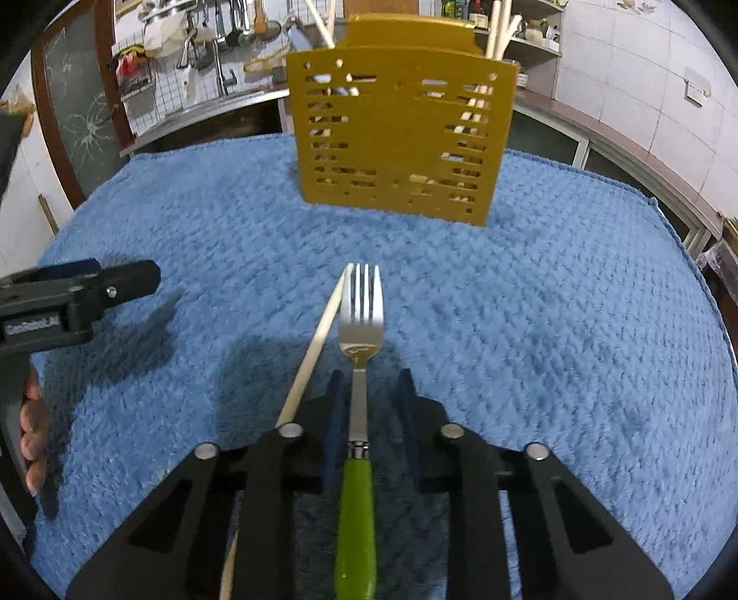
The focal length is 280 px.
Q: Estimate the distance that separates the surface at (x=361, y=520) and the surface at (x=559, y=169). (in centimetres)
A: about 43.9 centimetres
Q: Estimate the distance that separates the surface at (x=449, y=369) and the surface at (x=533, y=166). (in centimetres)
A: about 32.2 centimetres
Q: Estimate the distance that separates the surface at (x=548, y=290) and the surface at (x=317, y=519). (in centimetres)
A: about 18.9 centimetres
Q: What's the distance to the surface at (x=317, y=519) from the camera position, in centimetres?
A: about 9.2 centimetres
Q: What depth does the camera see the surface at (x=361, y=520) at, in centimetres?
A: about 7.7 centimetres
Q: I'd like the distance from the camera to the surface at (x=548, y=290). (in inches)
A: about 6.5 inches
